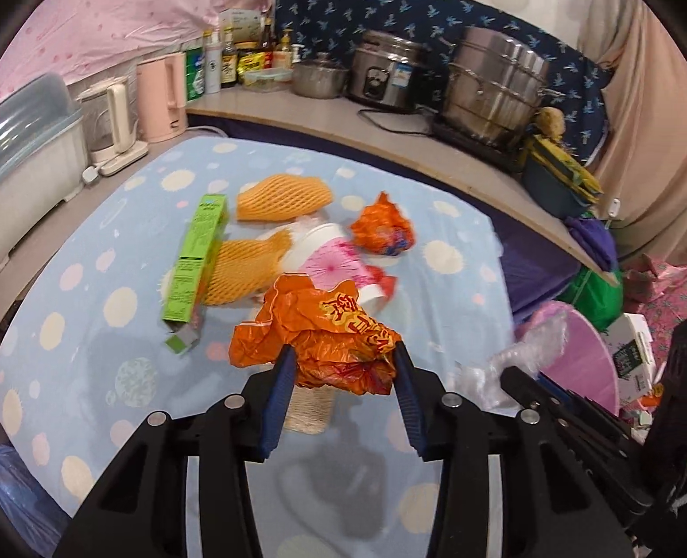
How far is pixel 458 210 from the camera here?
18.22 inches

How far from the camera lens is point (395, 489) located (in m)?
0.18

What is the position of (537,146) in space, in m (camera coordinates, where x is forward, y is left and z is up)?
(0.491, -0.482, 0.328)

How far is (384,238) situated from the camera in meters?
0.31

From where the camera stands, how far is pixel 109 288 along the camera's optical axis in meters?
0.23

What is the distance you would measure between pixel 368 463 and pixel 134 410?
21.3 cm

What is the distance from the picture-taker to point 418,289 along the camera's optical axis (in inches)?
12.70

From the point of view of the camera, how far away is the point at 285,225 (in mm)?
342

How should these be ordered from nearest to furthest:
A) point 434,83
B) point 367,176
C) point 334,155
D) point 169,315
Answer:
point 169,315, point 367,176, point 334,155, point 434,83

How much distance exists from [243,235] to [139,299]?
0.15m

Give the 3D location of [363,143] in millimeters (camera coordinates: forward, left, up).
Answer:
(513, -41, 279)

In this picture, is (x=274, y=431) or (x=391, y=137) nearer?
(x=274, y=431)

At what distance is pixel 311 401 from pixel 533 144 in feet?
2.43

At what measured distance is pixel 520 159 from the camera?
61.4 centimetres

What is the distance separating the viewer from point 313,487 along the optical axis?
0.558 ft

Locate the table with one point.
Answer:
(98, 345)

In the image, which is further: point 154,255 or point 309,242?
point 154,255

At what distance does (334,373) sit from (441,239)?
1.080ft
